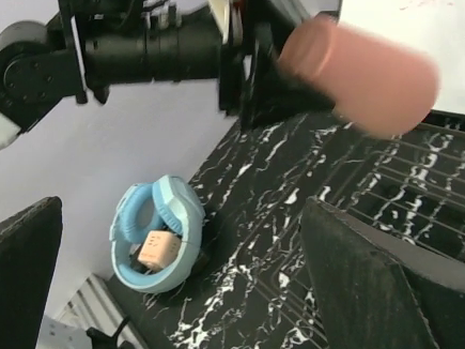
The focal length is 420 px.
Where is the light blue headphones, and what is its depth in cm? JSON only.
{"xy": [192, 236], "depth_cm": 67.8}
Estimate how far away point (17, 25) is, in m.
0.343
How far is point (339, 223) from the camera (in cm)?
11.2
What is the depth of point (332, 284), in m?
0.115
